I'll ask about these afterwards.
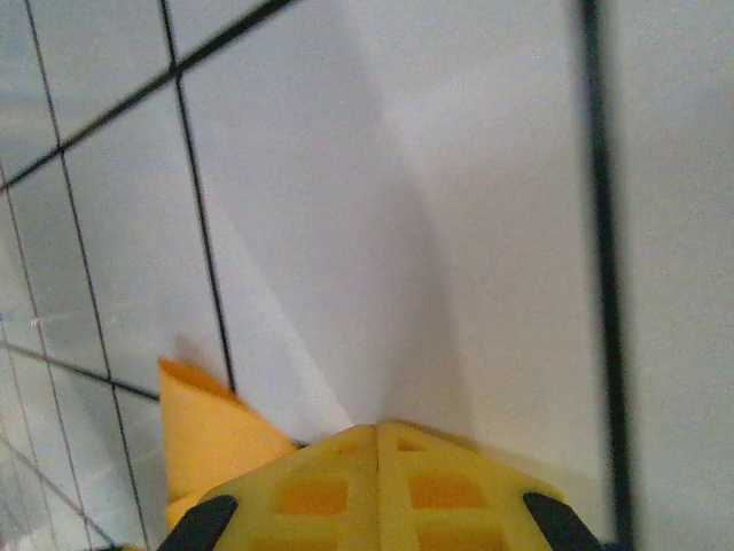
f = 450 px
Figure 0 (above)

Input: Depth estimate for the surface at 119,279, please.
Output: 169 mm
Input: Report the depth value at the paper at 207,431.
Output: 136 mm
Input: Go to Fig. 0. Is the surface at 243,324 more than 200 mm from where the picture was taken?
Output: no
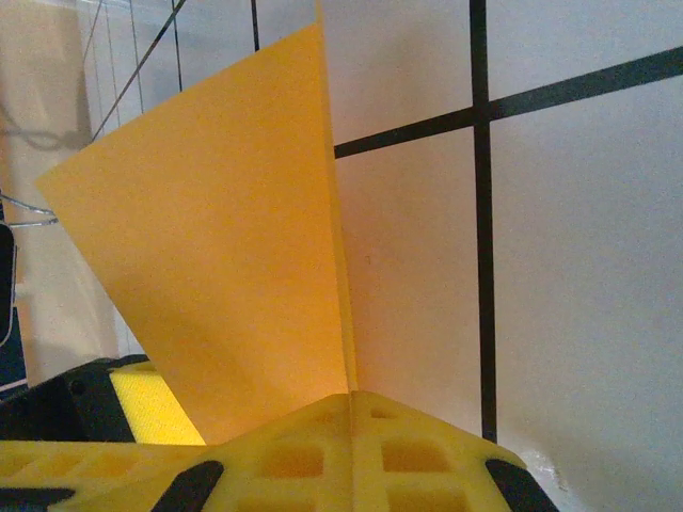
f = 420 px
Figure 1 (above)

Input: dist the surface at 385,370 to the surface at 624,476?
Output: 61 mm
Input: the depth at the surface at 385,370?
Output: 122 mm
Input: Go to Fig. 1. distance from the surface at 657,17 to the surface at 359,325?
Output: 97 mm
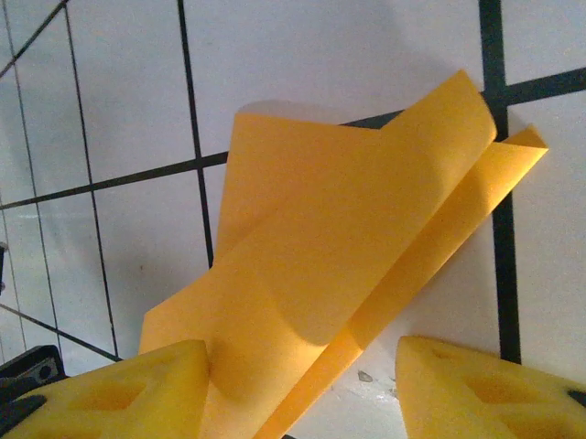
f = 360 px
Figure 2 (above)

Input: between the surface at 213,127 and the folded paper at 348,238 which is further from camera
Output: the surface at 213,127
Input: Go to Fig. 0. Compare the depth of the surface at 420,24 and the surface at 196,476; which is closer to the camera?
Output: the surface at 420,24
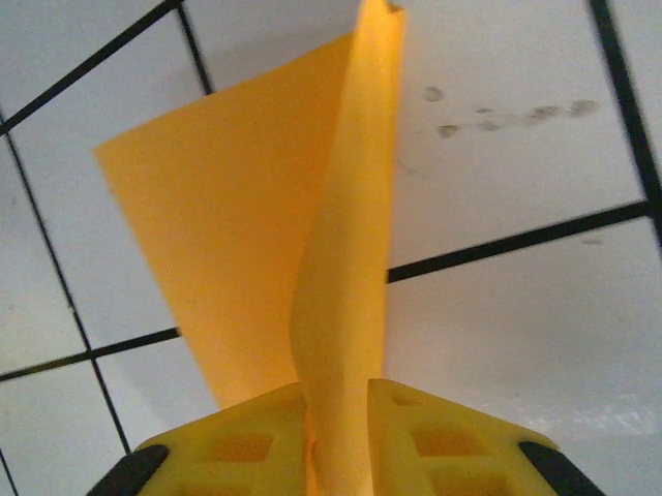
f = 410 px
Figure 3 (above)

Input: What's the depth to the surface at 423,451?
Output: 71 mm
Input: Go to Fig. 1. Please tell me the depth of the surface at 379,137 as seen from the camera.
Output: 113 mm
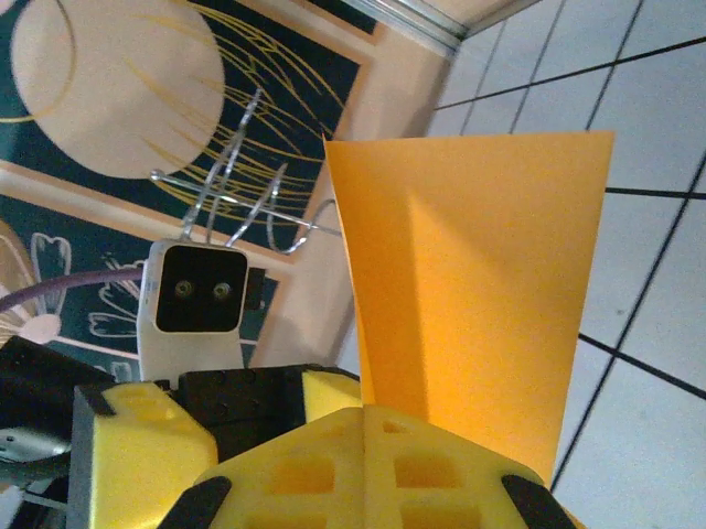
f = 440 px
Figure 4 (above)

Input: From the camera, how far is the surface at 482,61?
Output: 532 mm
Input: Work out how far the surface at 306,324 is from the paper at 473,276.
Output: 618 mm
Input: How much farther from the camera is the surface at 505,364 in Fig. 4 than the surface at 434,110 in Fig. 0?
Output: 45 mm
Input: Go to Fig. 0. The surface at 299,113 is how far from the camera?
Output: 92 mm
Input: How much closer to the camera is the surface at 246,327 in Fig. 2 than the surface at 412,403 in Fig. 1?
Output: 24 mm
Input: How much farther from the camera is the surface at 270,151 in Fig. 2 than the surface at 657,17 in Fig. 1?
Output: 46 mm
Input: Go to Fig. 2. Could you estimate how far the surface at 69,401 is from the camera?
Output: 63 mm
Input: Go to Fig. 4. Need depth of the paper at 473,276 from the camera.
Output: 110 mm
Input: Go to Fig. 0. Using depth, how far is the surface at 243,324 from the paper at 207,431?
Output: 40 mm
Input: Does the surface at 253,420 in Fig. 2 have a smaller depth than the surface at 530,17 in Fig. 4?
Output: yes
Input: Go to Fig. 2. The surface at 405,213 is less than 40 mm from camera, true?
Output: no
